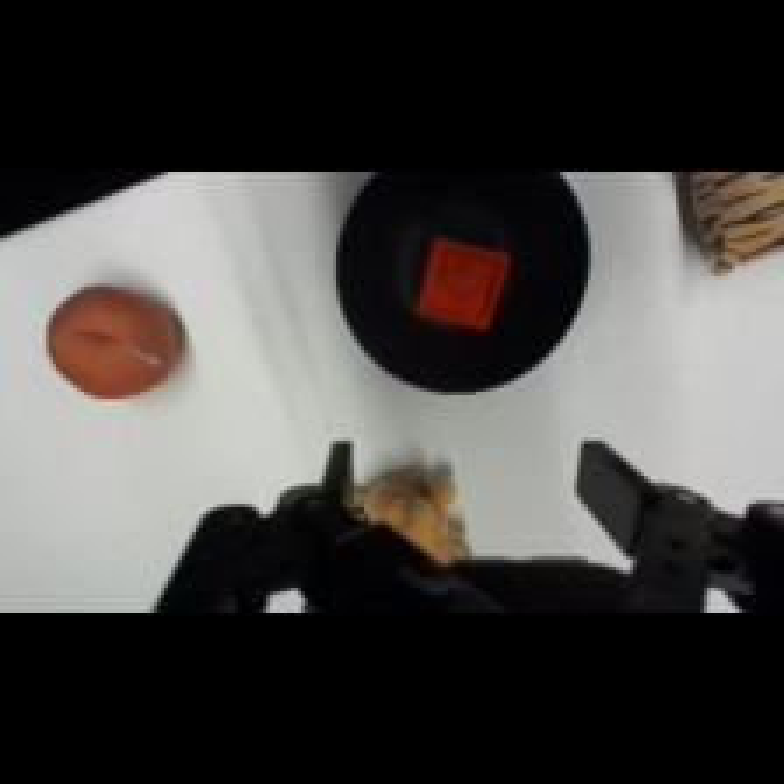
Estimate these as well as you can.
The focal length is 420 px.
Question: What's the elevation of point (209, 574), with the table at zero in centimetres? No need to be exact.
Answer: Relative to the table, the height of point (209, 574) is 30 cm.

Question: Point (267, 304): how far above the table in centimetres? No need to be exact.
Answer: Relative to the table, the height of point (267, 304) is 0 cm.

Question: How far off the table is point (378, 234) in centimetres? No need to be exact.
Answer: Point (378, 234) is 2 cm above the table.

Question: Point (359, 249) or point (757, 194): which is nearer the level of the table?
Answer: Of point (359, 249) and point (757, 194), point (359, 249) is lower.

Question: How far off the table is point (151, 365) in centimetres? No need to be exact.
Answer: Relative to the table, the height of point (151, 365) is 6 cm.

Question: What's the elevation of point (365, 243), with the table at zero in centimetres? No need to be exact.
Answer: Measured up from the table, point (365, 243) is at 3 cm.

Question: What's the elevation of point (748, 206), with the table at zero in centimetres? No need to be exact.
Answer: Measured up from the table, point (748, 206) is at 6 cm.

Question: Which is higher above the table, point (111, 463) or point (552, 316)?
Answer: The one that's higher is point (552, 316).

